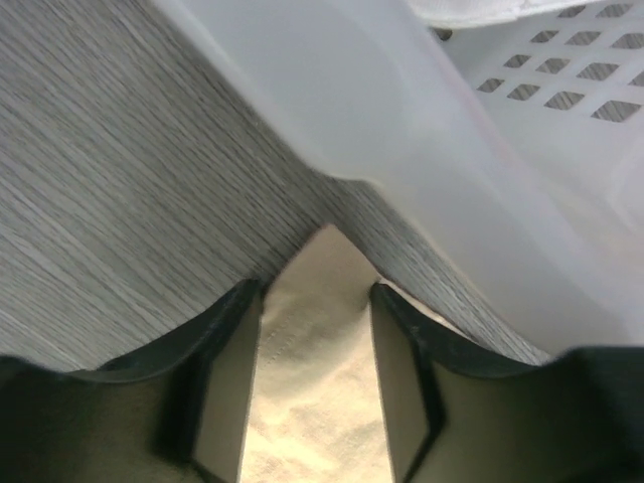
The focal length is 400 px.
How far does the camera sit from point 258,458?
0.574ft

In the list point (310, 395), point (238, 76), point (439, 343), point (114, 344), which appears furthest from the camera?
point (310, 395)

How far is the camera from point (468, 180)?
0.042 m

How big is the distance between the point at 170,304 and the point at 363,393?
0.091 m

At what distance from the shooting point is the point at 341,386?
0.171 meters

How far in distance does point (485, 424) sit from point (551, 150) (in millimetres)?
65

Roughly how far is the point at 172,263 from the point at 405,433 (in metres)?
0.098

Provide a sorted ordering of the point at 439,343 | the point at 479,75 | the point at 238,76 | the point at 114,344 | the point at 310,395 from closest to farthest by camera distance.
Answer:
the point at 238,76 < the point at 439,343 < the point at 479,75 < the point at 114,344 < the point at 310,395

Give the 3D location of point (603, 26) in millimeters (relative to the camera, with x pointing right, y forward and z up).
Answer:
(75, 105, 58)

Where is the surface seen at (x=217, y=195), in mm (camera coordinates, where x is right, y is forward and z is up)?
(-37, 139, 17)

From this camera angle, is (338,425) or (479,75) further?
(338,425)

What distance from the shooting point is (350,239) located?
5.99 inches

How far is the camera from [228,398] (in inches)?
3.93

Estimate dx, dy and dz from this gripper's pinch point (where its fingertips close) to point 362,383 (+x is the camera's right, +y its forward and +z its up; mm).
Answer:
(21, 23, -43)

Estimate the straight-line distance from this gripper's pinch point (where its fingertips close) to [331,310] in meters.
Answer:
0.015

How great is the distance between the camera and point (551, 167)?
8.6 centimetres

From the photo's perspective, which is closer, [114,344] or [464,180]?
[464,180]

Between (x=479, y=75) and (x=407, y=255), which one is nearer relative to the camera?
(x=479, y=75)

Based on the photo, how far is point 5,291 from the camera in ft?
0.452

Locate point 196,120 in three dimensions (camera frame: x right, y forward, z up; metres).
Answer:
(-0.042, 0.131, 0.041)

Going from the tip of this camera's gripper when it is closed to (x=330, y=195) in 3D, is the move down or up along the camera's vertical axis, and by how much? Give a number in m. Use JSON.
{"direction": "up", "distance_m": 0.036}

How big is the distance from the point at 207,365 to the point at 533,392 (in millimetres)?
61

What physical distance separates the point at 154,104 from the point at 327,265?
0.082 m

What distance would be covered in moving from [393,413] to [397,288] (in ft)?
0.210

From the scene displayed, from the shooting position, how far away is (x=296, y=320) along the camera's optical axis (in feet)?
0.520

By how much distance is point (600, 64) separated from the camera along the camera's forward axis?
98mm

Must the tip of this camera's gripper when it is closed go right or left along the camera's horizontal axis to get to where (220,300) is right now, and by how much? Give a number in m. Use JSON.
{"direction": "left", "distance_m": 0.028}
